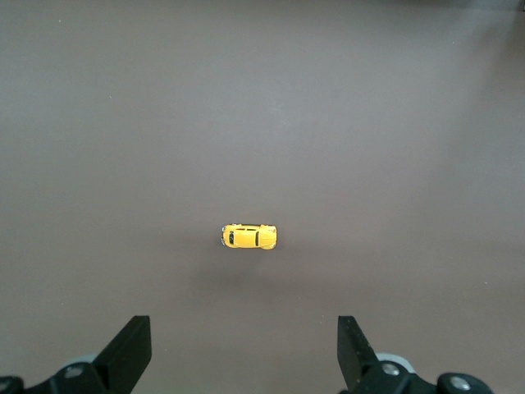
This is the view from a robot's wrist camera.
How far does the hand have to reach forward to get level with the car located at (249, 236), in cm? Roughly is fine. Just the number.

45

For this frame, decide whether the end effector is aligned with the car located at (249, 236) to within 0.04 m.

no

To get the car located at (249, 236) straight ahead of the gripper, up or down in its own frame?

down

